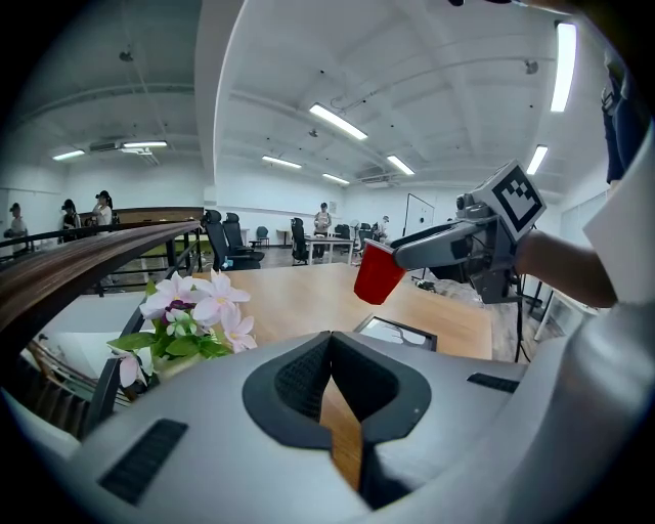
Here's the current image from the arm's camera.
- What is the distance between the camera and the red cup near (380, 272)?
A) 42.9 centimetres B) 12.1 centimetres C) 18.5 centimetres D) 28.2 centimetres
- C
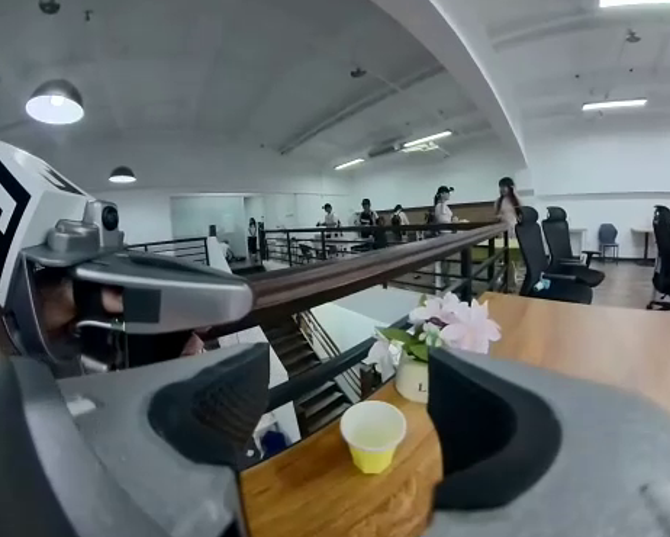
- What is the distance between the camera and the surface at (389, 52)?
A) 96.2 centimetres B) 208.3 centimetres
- B
